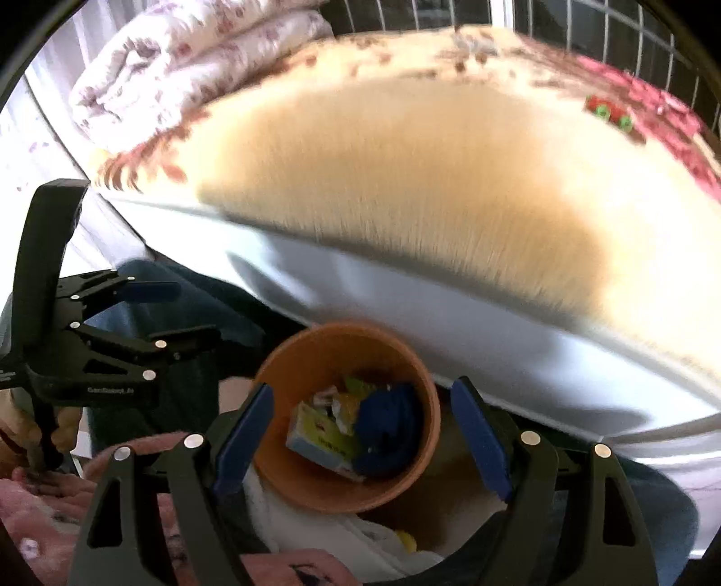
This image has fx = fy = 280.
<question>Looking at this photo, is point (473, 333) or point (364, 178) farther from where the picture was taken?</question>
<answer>The farther one is point (473, 333).</answer>
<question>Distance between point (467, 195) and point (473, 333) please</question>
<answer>Looks like 178 millimetres.</answer>
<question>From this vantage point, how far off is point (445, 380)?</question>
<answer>449 millimetres.</answer>
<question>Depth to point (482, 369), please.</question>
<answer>It's roughly 333 millimetres from the lens.</answer>
